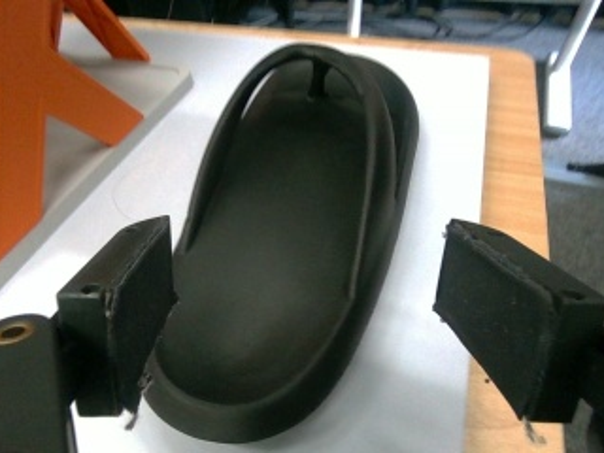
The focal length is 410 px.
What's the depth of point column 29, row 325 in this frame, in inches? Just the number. 2.5
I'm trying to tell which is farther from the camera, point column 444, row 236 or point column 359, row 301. point column 444, row 236
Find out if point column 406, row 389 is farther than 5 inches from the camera yes
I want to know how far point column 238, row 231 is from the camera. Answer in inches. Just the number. 7.9
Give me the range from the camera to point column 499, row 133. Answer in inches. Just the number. 12.5
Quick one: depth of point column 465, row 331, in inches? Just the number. 3.7
